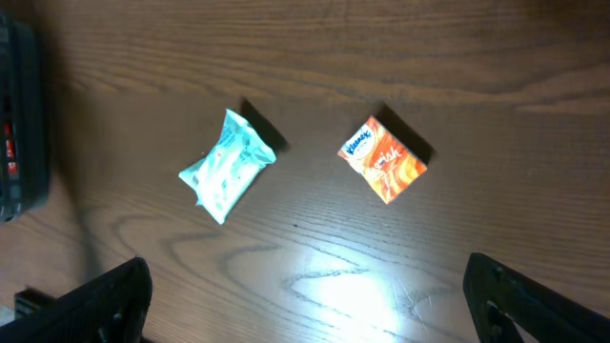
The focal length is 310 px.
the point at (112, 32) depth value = 46 centimetres
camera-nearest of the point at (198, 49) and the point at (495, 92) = the point at (495, 92)
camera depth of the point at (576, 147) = 26 centimetres
